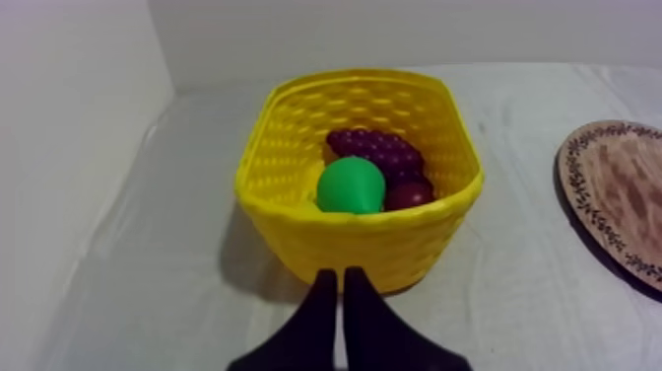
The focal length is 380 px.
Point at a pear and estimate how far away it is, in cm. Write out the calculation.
Pixel: (351, 185)
Edges: (318, 183), (385, 186)
Size in the image = √((385 − 318)² + (186 − 183)²) = 67 px
Actual size ≈ 6.1 cm
Depth = focal length × actual size / size in the image = 380 × 6.1 / 67 = 34.6 cm
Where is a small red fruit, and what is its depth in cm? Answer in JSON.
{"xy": [409, 193], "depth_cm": 33.9}
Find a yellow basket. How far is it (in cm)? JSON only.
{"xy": [296, 212], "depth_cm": 23.8}
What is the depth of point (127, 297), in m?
0.34
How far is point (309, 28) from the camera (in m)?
0.60
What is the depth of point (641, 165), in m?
0.36
